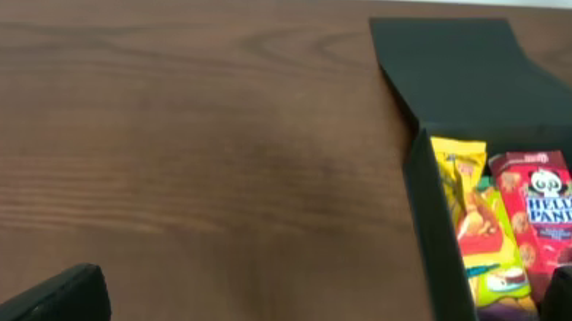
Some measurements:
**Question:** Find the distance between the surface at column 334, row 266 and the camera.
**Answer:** roughly 17.5 inches

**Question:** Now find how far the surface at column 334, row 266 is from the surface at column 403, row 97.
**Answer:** roughly 7.3 inches

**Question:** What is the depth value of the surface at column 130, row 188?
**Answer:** roughly 19.0 inches

